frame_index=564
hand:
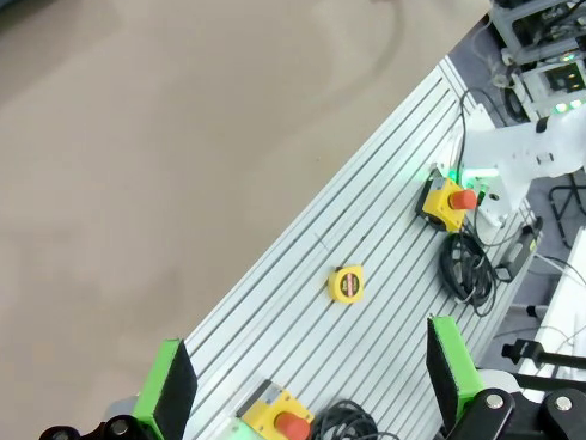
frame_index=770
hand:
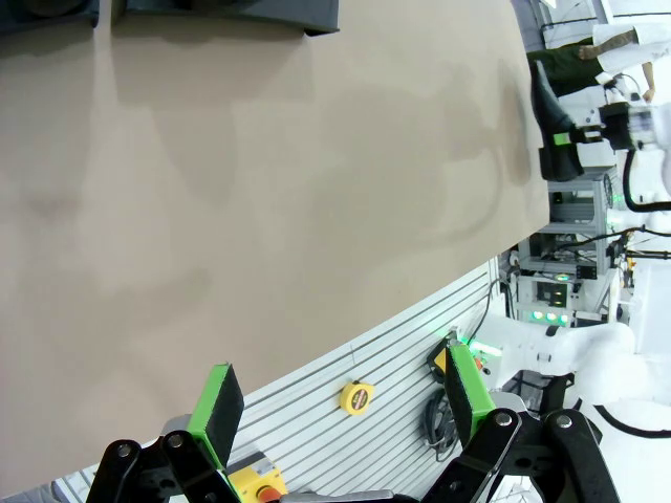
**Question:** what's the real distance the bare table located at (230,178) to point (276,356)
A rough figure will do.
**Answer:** approximately 19 centimeters

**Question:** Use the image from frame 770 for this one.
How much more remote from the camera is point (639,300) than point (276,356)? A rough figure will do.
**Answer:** approximately 174 centimeters

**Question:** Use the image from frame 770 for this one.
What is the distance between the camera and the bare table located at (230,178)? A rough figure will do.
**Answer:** approximately 36 centimeters

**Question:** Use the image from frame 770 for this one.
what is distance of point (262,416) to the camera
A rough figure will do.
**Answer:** approximately 55 centimeters

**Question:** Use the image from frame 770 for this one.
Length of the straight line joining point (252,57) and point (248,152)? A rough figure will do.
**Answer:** approximately 11 centimeters

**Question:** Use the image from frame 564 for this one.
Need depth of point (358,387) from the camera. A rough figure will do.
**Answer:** approximately 72 centimeters

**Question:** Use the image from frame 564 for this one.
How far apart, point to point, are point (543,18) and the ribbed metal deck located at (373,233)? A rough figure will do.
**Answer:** approximately 234 centimeters

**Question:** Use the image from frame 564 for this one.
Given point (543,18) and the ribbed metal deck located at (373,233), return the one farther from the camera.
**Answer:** point (543,18)

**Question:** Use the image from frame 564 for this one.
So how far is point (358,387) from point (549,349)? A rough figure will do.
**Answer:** approximately 51 centimeters

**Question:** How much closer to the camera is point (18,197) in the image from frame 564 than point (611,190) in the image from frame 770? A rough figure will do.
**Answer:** 174 centimeters

